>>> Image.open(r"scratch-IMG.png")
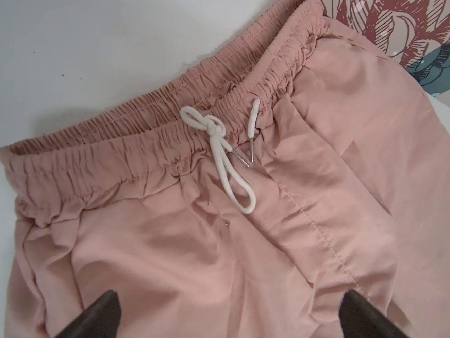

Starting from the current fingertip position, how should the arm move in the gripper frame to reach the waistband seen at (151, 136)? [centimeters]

5.7 centimeters left; 3.0 centimeters up; 10.6 centimeters forward

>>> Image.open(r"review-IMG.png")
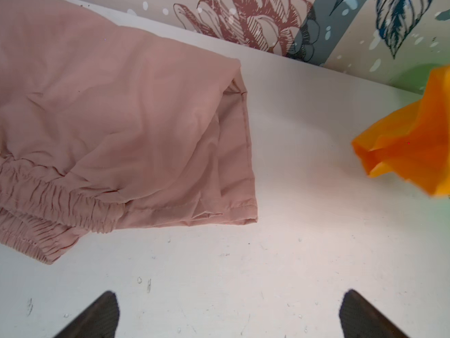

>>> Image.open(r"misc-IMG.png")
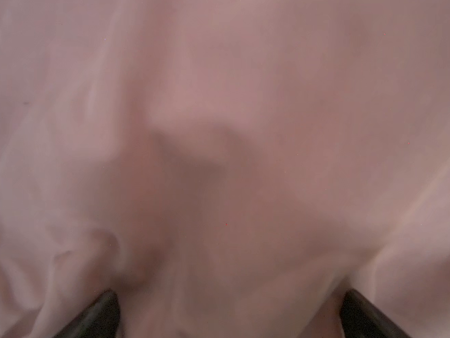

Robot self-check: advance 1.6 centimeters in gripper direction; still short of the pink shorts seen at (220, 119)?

yes

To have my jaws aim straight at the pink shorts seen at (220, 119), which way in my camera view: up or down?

up

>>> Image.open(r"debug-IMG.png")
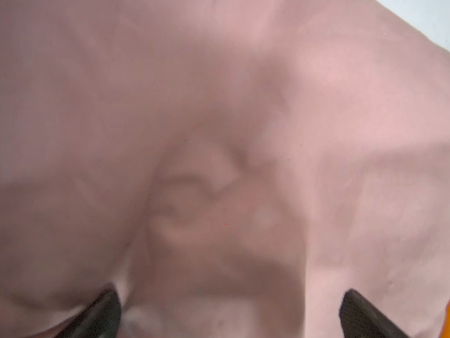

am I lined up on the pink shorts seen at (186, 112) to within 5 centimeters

no

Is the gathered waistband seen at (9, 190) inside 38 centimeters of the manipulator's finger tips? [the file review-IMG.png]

yes

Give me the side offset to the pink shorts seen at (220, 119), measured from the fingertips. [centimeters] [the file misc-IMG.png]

0.2 centimeters left

